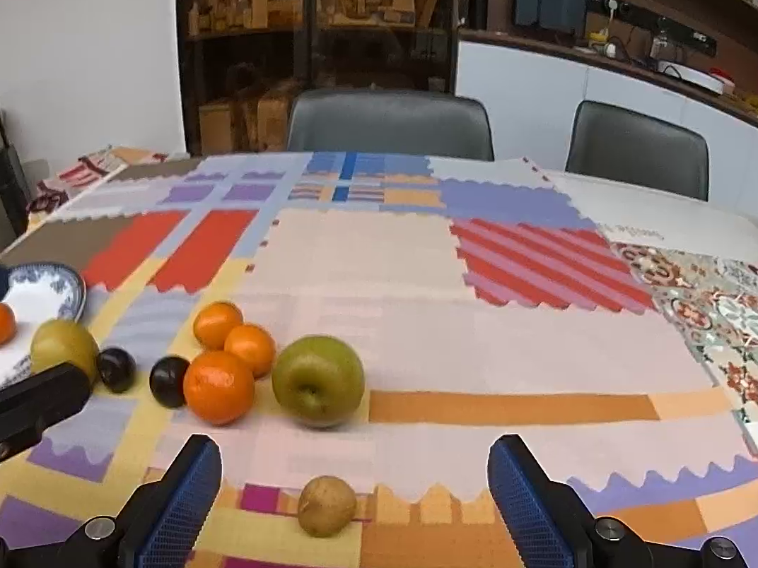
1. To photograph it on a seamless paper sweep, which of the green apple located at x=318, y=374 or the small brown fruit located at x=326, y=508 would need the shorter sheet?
the small brown fruit
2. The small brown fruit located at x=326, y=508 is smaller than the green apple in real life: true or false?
true
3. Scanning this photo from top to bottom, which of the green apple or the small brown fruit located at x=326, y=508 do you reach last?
the small brown fruit
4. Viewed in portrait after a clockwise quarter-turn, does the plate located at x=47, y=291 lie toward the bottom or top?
top
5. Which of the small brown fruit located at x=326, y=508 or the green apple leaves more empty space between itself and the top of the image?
the small brown fruit
